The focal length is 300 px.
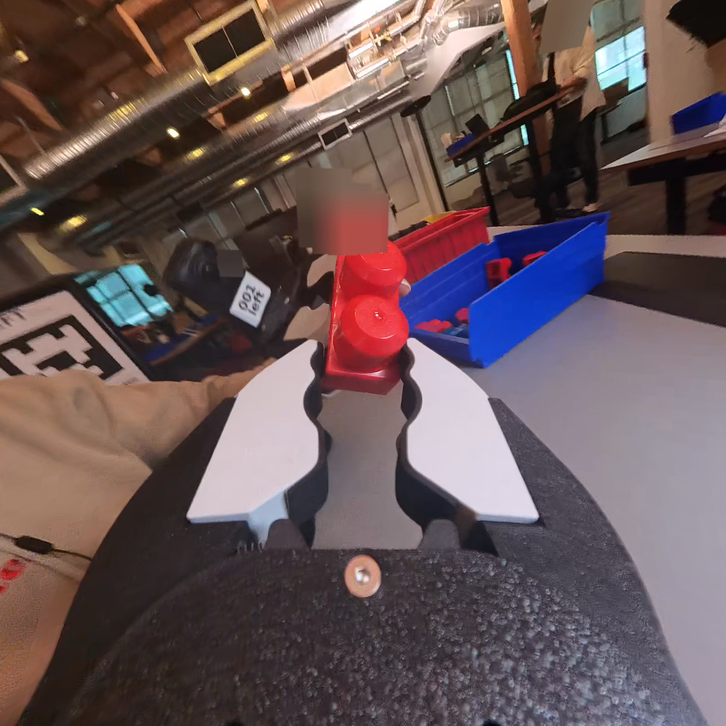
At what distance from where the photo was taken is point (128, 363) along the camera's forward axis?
28.15 inches

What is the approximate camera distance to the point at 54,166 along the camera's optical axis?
292.8 cm

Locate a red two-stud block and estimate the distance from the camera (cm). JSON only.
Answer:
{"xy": [367, 326], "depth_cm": 11.0}

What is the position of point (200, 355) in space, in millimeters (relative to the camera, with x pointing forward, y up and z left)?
(3822, 93, 2043)

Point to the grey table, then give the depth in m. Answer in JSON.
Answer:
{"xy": [589, 393], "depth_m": 0.310}

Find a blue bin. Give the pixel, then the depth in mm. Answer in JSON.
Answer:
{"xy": [542, 283], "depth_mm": 415}

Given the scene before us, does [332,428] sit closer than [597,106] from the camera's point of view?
Yes

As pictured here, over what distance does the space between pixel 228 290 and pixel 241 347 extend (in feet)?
14.401

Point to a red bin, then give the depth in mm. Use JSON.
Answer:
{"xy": [444, 235], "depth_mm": 839}

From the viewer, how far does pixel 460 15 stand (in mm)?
3999

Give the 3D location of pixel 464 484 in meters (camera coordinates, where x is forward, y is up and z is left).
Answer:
(0.068, -0.027, -0.023)

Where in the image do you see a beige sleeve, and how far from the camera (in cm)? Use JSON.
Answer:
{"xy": [78, 432], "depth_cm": 31.7}

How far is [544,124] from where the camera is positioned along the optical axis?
2.948 metres

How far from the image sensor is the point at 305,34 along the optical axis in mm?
2801

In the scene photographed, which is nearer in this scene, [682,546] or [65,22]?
[682,546]

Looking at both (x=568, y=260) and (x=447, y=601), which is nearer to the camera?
(x=447, y=601)

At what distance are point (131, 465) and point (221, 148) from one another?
5.850 meters

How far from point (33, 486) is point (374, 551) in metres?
0.357

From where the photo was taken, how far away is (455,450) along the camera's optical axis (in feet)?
0.251

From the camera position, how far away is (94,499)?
28.5 cm

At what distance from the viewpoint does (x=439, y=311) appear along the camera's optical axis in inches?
23.43

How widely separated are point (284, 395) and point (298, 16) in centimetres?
401.7
